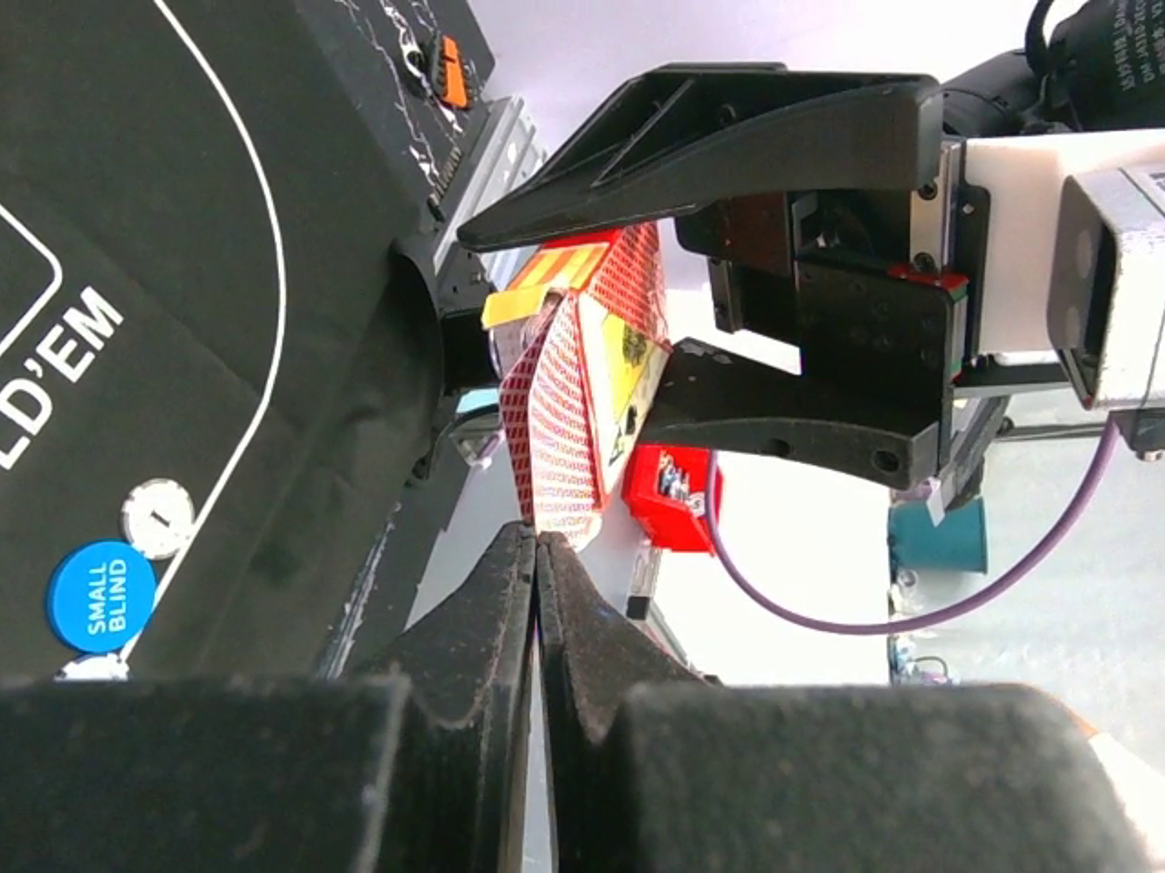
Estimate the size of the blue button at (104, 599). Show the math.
Physical size ~ 4.8 cm
Opposite edges: (65, 560), (137, 632)
Size in the image = sqrt((137 - 65)**2 + (632 - 560)**2) = 102 px
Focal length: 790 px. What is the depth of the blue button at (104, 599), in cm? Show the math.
Distance from the camera = focal length * physical size / size in the image = 790 * 4.8 / 102 = 37.2 cm
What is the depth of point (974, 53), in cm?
60.8
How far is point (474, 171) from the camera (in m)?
0.681
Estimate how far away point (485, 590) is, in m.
0.106
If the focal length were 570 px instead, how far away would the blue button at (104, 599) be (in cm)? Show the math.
Distance from the camera = focal length * physical size / size in the image = 570 * 4.8 / 102 = 26.8 cm
